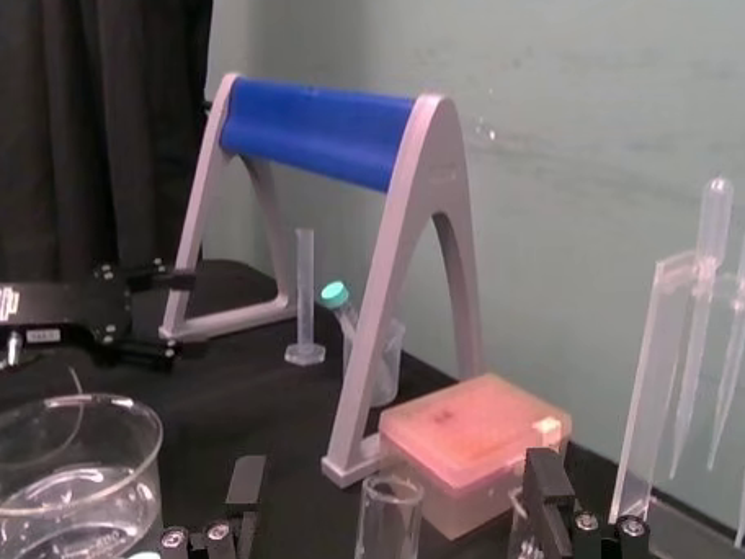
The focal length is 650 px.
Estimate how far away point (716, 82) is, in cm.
64.0
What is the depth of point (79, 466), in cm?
33.1
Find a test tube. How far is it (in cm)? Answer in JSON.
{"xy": [304, 352], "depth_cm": 65.2}
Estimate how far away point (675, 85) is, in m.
0.67
